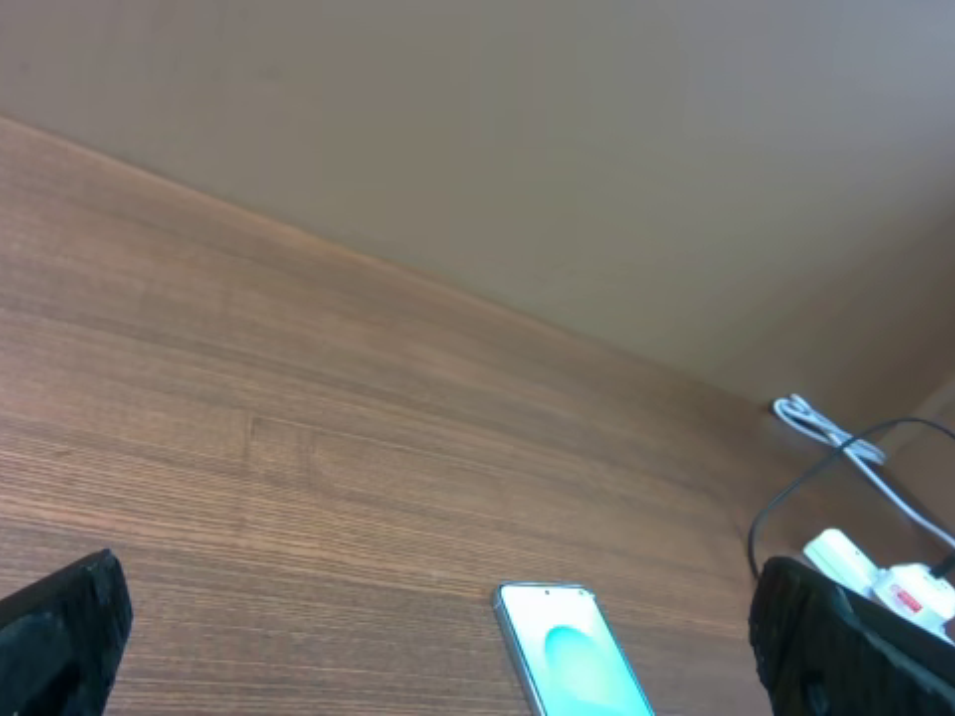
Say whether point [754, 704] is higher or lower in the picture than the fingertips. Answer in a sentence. In the picture, point [754, 704] appears lower than the fingertips.
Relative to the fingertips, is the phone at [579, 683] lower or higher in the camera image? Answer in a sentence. In the camera image, the phone at [579, 683] appears lower than the fingertips.
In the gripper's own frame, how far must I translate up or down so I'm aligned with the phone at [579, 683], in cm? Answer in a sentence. In the gripper's own frame, the vertical correction needed to align with the phone at [579, 683] is 21.5cm down.
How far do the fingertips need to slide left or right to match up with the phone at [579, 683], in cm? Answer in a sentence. Centering the tool tip on the phone at [579, 683] calls for a sideways translation of 6.5cm right.
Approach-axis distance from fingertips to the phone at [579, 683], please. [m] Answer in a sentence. The forward distance from the fingertips along the gripper's pointing direction to the phone at [579, 683] is 0.147m.
